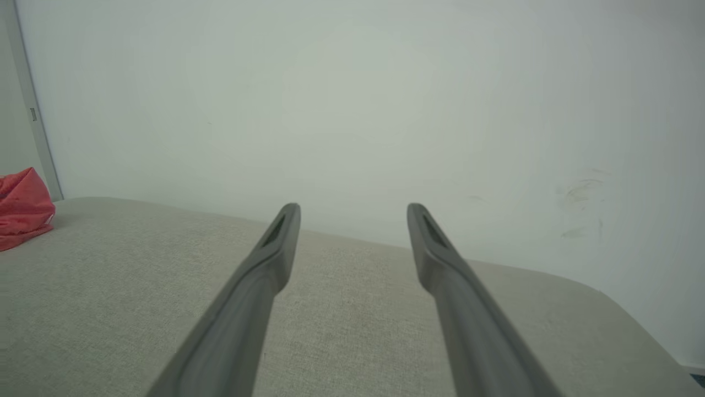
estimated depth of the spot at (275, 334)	27.4 cm
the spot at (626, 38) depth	44.3 cm
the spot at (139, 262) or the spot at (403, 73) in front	The spot at (139, 262)
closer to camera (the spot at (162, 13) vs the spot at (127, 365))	The spot at (127, 365)
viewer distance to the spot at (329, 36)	54.3 cm
